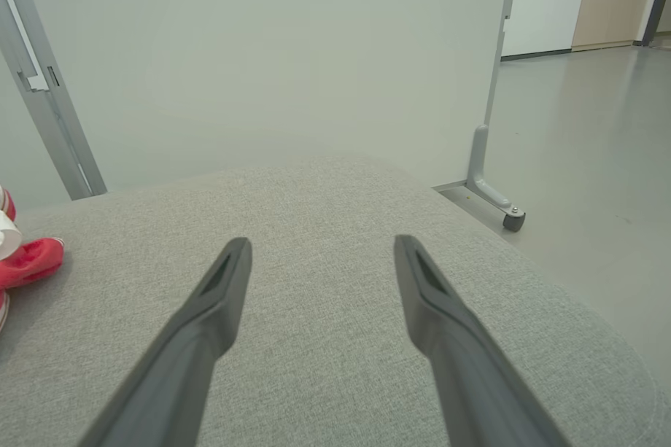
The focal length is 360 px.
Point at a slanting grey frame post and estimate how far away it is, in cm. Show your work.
Location: (42, 92)
Edge pixels: (15, 82), (57, 64)
Size in the image = sqrt((57 - 15)^2 + (82 - 64)^2) = 46 px
True size ≈ 8.1 cm
Distance = focal length * true size / size in the image = 360 * 8.1 / 46 = 63.4 cm
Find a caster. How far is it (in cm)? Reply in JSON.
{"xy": [512, 220], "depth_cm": 97.6}
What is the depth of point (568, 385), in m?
0.216
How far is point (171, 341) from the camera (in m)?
0.072
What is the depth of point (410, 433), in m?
0.199
